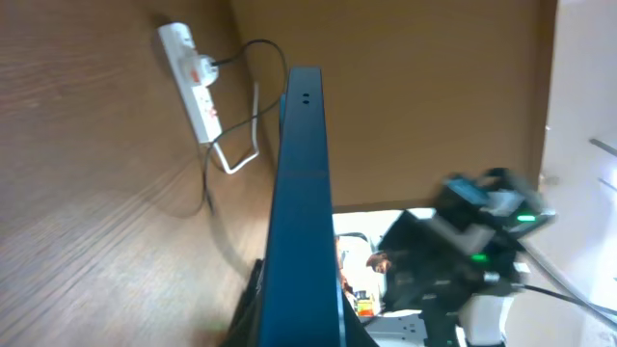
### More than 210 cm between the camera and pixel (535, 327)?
yes

